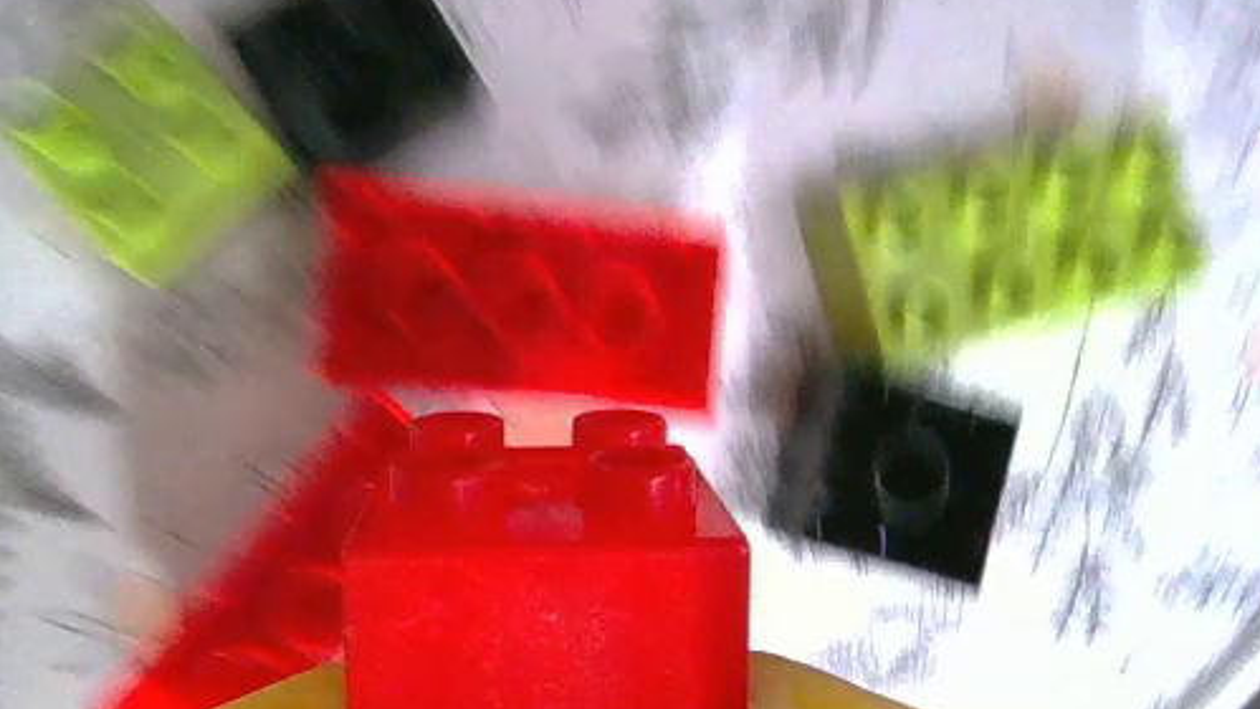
(1) Work out how far the loose legos is from the camera's viewpoint. Say it as you would aloud.
Solution: One hundred fifty-eight millimetres.
(2) The loose legos: how wide? Say it as you would aloud.
Solution: Thirty-one millimetres.
(3) What's the biggest dimension of the loose legos? Say it as you would aloud.
Solution: Sixty-four millimetres.
(4) What distance is the red brick from the camera at? Say it as you would aloud.
Solution: Seventy-three millimetres.
